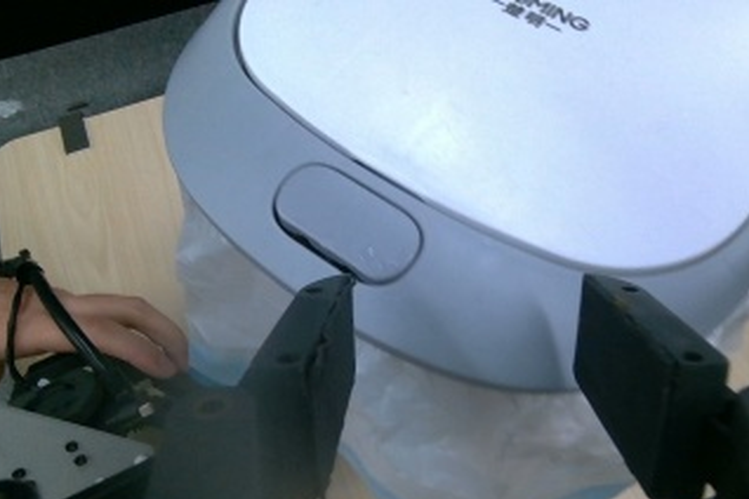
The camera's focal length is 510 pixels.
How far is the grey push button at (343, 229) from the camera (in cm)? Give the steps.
Actual size ≈ 2.1 cm
Opposite edges: (325, 258), (369, 188)
Size in pixels = √((369 − 325)² + (258 − 188)²) = 83 px
Distance = focal length × actual size ÷ size in pixels = 510 × 2.1 ÷ 83 = 12.9 cm
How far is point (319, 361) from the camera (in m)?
0.075
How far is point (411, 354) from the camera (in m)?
0.120
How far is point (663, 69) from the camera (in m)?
0.151
